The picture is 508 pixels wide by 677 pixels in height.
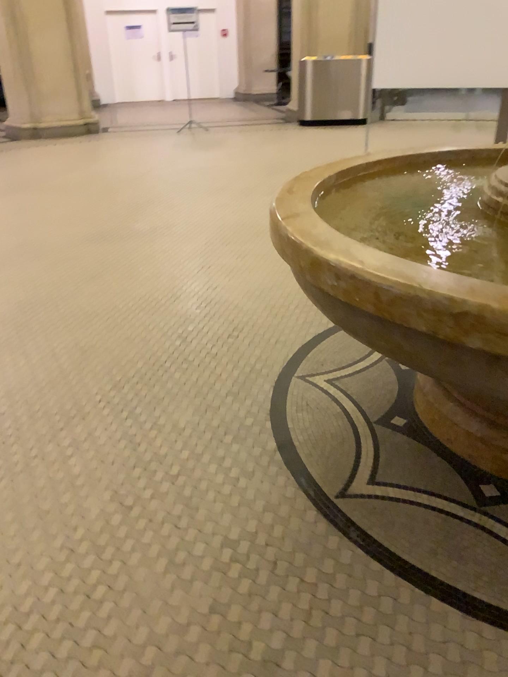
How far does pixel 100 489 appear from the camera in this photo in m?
1.77

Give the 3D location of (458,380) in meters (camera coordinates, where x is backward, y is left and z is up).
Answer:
(-1.22, -0.45, -0.11)

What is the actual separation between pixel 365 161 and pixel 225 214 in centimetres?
243

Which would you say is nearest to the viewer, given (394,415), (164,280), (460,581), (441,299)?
(441,299)

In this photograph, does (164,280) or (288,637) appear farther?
(164,280)

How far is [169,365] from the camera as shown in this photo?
8.09 feet

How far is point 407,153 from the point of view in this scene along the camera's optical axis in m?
2.46

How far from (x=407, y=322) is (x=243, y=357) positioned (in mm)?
1395

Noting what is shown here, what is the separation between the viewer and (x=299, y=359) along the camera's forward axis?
2.37m

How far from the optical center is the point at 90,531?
1614 millimetres

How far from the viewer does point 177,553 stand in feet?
5.07

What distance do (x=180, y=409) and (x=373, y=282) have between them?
3.82 feet

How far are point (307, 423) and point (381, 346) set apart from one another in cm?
79

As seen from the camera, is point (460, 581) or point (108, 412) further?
point (108, 412)

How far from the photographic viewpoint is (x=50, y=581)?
147 cm

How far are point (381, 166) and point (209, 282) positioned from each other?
4.36 feet

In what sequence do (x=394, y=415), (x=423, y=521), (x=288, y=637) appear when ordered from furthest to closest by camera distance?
(x=394, y=415), (x=423, y=521), (x=288, y=637)

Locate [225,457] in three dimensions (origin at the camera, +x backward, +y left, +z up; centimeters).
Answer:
(-189, 9, -43)

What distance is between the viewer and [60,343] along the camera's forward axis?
267 cm

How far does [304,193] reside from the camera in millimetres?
1902

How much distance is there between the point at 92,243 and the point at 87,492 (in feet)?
8.58

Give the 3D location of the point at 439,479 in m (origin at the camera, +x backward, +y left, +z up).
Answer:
(-1.77, -0.59, -0.47)

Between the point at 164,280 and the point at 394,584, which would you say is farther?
the point at 164,280
